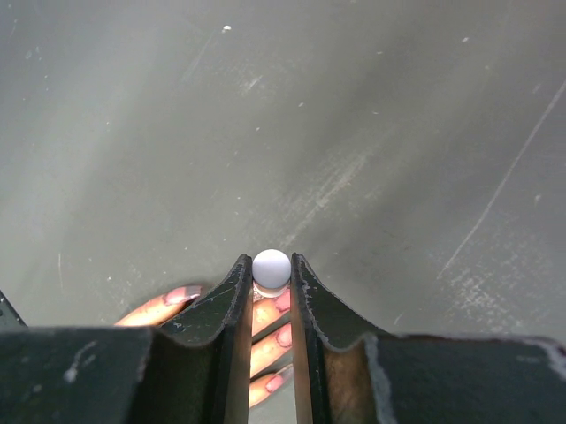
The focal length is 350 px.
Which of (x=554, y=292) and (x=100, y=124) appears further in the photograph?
(x=100, y=124)

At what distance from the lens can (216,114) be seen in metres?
0.202

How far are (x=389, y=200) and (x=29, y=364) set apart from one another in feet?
0.531

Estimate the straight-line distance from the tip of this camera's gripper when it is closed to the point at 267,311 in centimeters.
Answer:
4.9

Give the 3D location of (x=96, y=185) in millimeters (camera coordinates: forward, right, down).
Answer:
(241, -130, -21)

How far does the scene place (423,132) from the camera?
164 millimetres

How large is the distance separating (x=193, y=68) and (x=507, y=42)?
161 mm

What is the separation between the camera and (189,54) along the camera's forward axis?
205 millimetres

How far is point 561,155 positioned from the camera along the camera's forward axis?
0.146m

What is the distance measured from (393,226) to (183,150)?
0.131 meters

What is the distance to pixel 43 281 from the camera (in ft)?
0.892

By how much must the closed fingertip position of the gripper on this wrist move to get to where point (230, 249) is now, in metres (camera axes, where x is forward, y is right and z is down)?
(0.059, -0.028, 0.001)

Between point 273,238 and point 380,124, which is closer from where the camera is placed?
point 380,124

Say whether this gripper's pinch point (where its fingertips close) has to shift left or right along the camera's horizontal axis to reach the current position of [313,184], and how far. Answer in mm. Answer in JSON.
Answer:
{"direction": "right", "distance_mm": 20}

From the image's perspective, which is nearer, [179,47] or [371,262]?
[371,262]

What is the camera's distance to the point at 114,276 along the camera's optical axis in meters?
0.244

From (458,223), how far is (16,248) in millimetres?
324

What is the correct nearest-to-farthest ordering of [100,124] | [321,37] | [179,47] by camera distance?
[321,37] < [179,47] < [100,124]

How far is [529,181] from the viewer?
0.151m

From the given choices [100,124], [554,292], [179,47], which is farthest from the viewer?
[100,124]

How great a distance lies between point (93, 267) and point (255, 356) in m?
0.142

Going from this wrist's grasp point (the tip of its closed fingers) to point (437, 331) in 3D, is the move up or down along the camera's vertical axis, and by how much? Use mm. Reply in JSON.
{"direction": "down", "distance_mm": 38}

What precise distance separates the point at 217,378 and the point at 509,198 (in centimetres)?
15.2

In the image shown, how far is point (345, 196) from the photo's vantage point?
18.1 cm

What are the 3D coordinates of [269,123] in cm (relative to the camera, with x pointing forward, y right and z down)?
(19.1, -0.8, -5.1)

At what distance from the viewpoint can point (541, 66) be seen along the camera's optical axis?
145 mm

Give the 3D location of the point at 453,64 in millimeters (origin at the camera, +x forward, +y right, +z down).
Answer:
(157, 78, -69)
